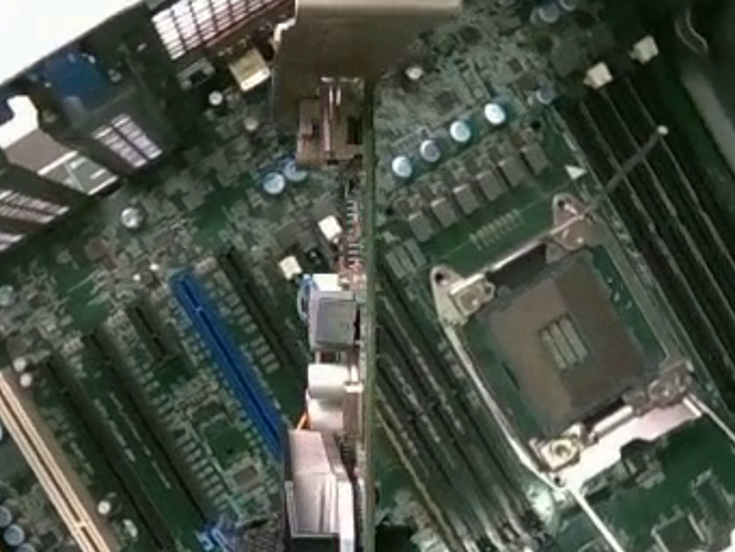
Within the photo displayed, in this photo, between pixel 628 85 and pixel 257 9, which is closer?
pixel 257 9

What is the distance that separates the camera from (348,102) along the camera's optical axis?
14.0 cm

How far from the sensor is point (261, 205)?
1.086 feet

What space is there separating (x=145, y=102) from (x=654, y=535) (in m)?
0.258

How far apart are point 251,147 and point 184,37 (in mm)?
63

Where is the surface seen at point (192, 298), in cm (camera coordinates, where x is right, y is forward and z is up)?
(-6.7, 32.2, -0.9)

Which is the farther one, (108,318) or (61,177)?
(108,318)

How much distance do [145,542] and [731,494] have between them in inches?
9.19

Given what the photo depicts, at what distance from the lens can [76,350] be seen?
1.059 feet

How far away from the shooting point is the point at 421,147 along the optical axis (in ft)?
1.081

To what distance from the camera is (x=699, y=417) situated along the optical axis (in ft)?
1.103

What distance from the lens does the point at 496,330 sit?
339 mm

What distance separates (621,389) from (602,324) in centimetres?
2.7

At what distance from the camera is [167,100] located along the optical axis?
298mm

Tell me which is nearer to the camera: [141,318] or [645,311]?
[141,318]

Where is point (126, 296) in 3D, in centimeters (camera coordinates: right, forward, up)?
(-9.5, 32.5, -0.8)

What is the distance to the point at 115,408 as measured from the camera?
0.324 meters
